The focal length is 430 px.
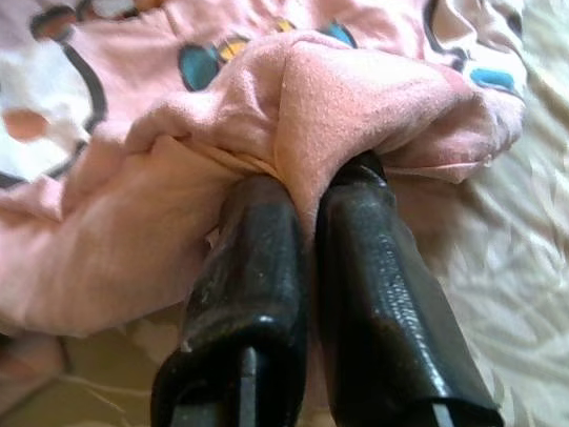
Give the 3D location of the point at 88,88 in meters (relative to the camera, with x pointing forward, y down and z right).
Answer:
(0.295, -0.088, -0.138)

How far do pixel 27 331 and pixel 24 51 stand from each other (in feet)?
0.62

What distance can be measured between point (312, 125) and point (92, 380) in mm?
258

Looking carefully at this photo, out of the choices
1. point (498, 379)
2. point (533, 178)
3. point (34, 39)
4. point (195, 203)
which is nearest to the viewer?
point (195, 203)

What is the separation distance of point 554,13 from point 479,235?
0.24 m

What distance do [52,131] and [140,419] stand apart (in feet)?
0.62

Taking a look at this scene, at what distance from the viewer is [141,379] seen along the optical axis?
259 mm

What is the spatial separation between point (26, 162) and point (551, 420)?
0.33 meters

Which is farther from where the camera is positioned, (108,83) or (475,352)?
(108,83)

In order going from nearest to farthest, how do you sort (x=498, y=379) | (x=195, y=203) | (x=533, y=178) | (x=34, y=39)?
1. (x=195, y=203)
2. (x=498, y=379)
3. (x=533, y=178)
4. (x=34, y=39)

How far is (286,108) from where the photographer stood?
8.1 cm

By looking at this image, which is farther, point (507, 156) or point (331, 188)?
point (507, 156)

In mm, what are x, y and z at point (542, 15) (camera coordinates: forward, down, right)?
(361, -175, 227)

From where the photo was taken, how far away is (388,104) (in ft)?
0.26

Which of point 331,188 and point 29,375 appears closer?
point 331,188

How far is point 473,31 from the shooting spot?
0.32 metres

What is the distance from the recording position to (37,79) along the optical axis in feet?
0.92

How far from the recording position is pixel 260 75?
0.293 ft

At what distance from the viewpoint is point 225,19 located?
33.6 centimetres

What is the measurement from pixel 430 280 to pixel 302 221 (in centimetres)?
2.3

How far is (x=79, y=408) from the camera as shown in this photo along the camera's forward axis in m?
0.27

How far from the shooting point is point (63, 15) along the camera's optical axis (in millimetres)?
391

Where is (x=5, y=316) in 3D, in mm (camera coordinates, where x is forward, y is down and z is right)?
(232, 57, -154)
